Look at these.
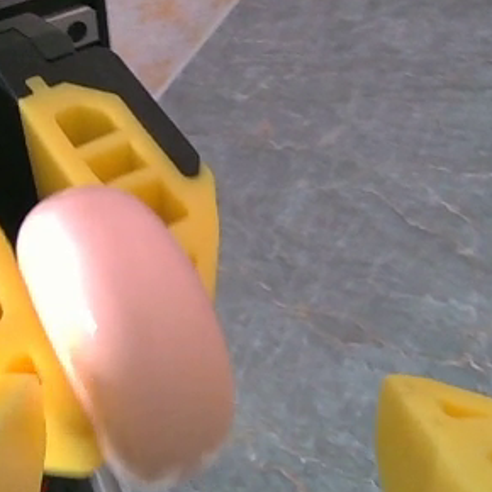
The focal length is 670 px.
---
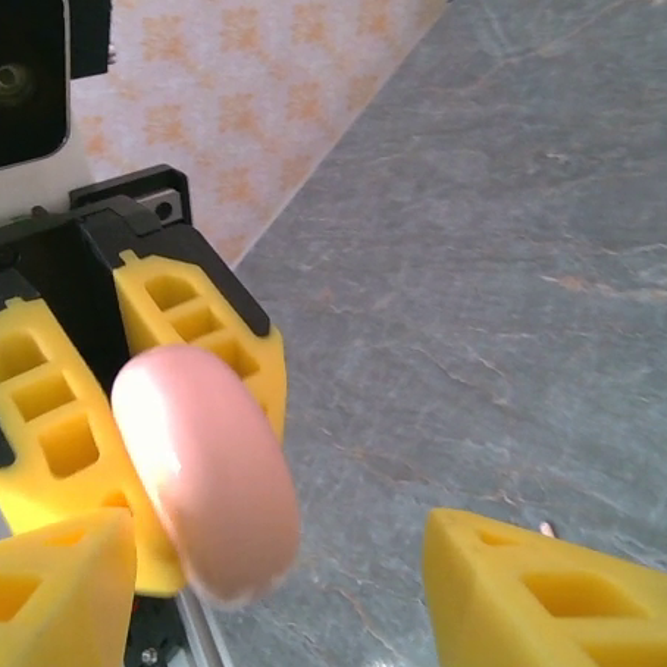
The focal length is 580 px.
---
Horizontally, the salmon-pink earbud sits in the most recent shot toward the left.
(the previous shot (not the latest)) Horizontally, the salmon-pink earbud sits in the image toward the left.
